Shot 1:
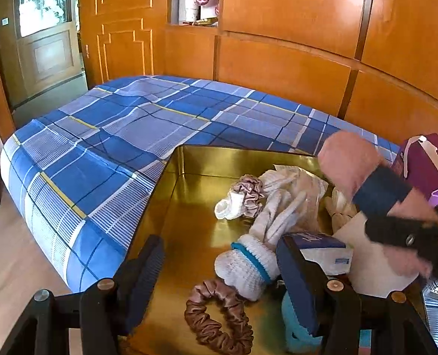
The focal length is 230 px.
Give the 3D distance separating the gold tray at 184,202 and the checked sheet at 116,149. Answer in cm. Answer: About 17.5 cm apart.
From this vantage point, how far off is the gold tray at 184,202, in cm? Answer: Approximately 29.5 cm.
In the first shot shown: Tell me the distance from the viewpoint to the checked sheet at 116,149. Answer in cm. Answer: Maybe 37.3 cm.
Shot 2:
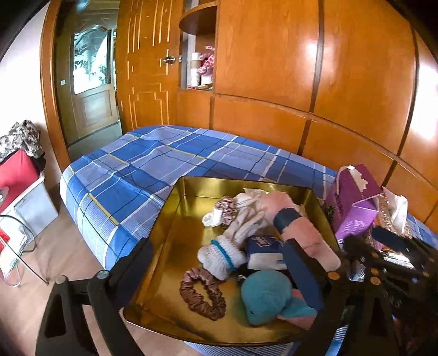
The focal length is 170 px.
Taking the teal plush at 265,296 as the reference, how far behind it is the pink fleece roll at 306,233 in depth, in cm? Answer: Approximately 5.2 cm.
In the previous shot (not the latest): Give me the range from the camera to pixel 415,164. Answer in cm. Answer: About 19.2 cm.
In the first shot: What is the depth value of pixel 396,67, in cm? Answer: Roughly 37.9 cm.
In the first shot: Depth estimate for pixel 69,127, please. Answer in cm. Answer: Maybe 43.7 cm.
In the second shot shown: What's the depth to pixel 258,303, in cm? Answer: Around 14.0 cm.
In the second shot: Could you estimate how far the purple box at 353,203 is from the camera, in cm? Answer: I'd say 18.2 cm.
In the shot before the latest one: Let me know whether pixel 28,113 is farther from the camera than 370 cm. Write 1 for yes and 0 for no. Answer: 0
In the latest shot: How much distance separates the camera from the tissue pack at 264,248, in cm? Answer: It's roughly 19.9 cm from the lens.
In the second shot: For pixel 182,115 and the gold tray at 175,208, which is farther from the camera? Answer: Pixel 182,115 is further.
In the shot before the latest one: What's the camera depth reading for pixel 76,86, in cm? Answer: 264.5 cm or so.
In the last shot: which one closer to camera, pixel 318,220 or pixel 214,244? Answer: Pixel 214,244 is the nearer one.
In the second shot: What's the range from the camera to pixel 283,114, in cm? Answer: Roughly 51.8 cm.
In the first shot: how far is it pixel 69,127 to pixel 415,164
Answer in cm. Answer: My estimate is 62.2 cm.
